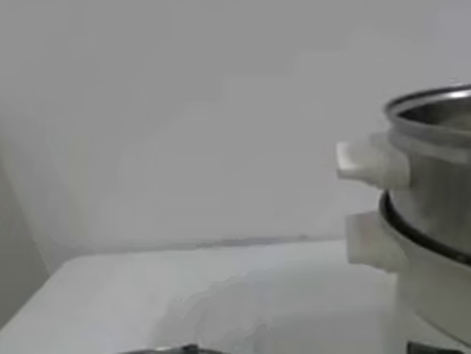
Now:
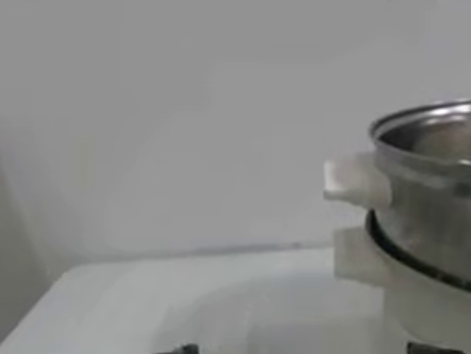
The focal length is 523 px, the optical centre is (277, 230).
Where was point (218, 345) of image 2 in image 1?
[224, 337]
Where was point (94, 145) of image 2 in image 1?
[96, 132]
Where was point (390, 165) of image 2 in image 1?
[408, 142]
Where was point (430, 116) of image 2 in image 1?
[448, 98]
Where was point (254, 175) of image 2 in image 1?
[260, 164]
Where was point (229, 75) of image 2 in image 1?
[235, 60]
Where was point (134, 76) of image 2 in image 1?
[137, 62]
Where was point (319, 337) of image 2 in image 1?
[327, 329]
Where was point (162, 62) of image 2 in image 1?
[167, 47]
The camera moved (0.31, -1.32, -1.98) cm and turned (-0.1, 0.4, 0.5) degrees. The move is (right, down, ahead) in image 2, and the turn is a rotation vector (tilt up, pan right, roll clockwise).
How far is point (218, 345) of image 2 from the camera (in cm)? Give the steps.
Same point in image 1: (224, 337)
Lens distortion: small
Without the rotation = (224, 337) rotated by (0.1, -0.4, -0.5) degrees = (221, 337)
Parallax in y = 337 - 345 = -8 px, too small to triangulate
Estimated depth ≈ 53.0 cm
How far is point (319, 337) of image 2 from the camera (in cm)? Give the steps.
Same point in image 1: (327, 329)
Lens distortion: small
Without the rotation = (327, 329) rotated by (0.1, -0.4, -0.5) degrees = (324, 328)
Parallax in y = 328 - 337 = -9 px, too small to triangulate
Estimated depth ≈ 53.2 cm
